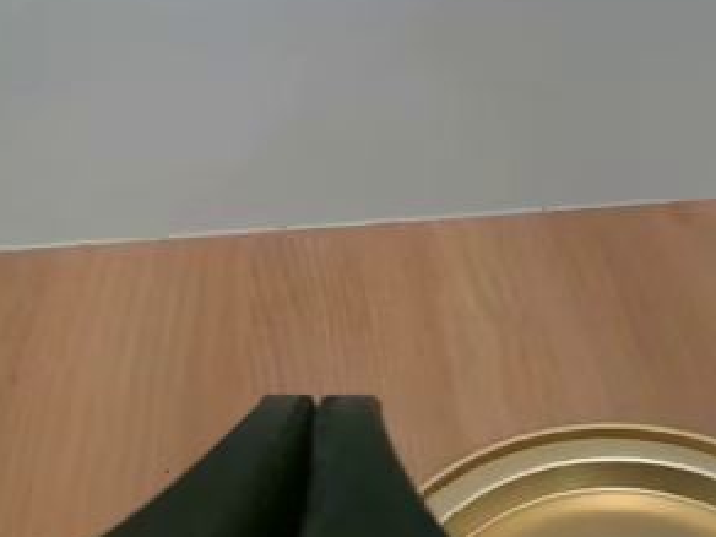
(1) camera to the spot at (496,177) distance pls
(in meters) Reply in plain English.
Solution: It's roughly 0.489 metres from the lens.
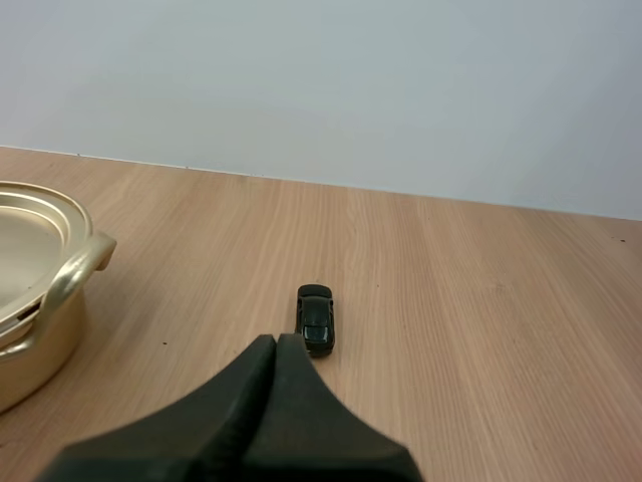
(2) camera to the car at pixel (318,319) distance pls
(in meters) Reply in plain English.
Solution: It's roughly 0.267 metres from the lens.
